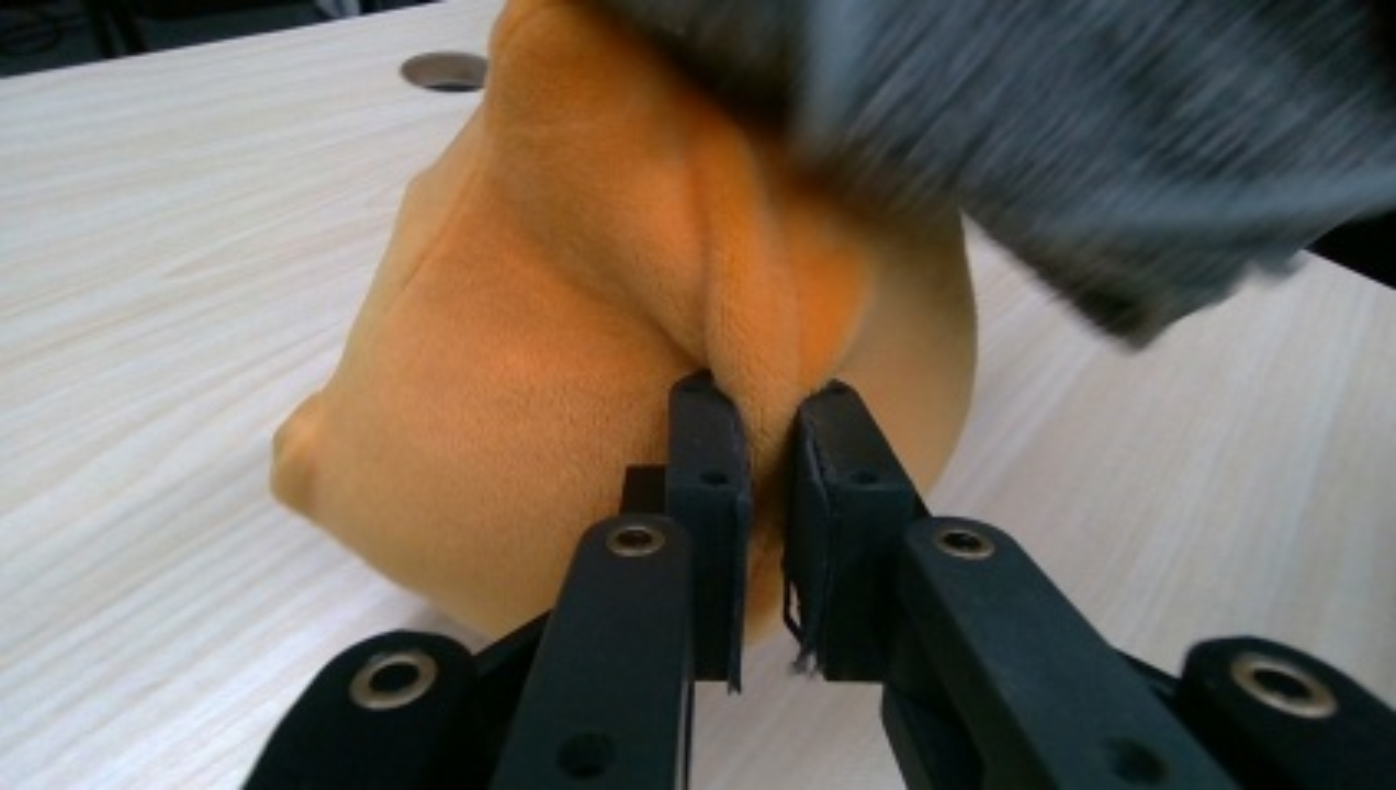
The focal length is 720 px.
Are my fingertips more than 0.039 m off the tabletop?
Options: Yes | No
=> Yes
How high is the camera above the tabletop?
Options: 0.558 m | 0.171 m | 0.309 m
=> 0.171 m
